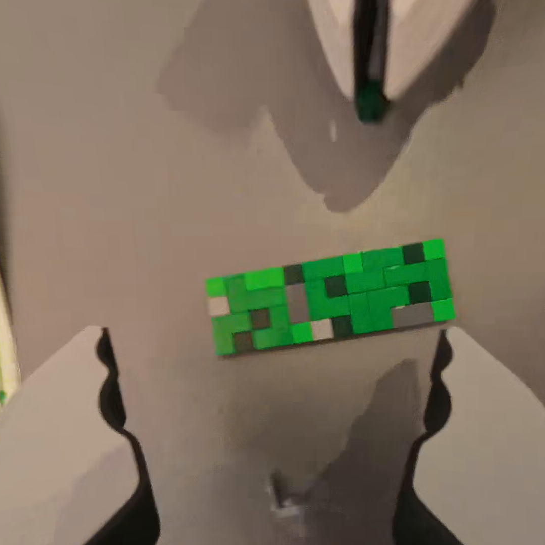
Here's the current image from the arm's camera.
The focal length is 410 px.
* **pixel (226, 391) distance to camera (cm):** 16.7
* **pixel (48, 397) z distance from camera (cm):** 8.8
* **Euclidean distance pixel (2, 365) to pixel (462, 289) (cm):** 20.1
* **pixel (462, 289)/pixel (463, 523) closer to camera:** pixel (463, 523)
* **depth reading for pixel (2, 365) (cm):** 17.6
